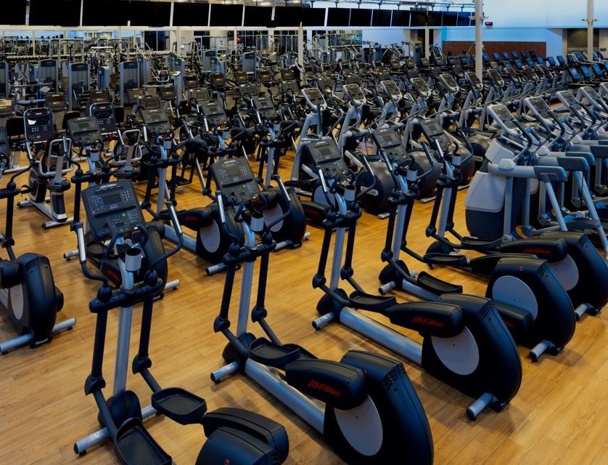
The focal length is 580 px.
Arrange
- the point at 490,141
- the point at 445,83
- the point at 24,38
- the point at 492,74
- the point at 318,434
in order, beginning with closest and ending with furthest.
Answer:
the point at 318,434
the point at 490,141
the point at 445,83
the point at 492,74
the point at 24,38

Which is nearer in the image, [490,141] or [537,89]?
[490,141]

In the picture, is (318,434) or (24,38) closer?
(318,434)

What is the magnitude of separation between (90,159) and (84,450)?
10.0 feet

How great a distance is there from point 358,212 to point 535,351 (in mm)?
1331

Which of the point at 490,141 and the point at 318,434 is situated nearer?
the point at 318,434

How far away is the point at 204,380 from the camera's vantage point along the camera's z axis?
3221mm

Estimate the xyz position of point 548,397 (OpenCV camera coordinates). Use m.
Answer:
(1.28, 0.86, 3.02)

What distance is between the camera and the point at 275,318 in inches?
154

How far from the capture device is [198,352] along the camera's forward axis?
3506 mm

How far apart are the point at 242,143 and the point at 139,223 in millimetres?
4171

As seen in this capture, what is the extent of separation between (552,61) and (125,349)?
15.3 m

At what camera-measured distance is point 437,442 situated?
8.87 feet

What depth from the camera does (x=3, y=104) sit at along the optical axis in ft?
22.6

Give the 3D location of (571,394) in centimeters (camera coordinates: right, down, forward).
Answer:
(141, 85, 304)

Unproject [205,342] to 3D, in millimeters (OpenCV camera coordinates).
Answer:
(-615, 687, 3615)

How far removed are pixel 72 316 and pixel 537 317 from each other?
3028 mm

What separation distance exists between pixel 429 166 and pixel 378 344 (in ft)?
9.77

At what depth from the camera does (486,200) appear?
4.85m

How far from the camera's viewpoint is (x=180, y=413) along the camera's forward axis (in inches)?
98.3

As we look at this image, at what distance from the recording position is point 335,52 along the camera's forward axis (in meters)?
17.3

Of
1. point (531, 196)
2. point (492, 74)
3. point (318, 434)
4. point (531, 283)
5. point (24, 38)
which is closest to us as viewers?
point (318, 434)

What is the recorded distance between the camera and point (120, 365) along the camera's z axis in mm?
2686
